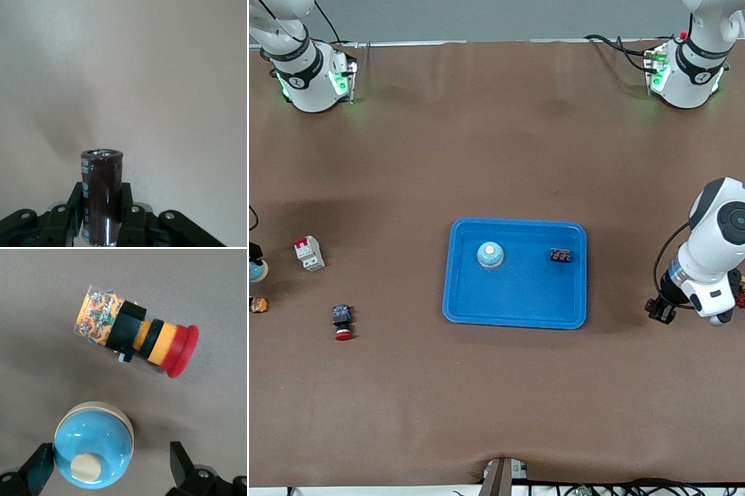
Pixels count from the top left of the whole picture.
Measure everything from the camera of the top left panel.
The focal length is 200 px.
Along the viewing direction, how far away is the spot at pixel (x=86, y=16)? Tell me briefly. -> 20 cm from the camera.
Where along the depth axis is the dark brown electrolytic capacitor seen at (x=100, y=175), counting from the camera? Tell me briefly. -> Somewhere near 13 cm.
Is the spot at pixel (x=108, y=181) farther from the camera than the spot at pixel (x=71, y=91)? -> No.
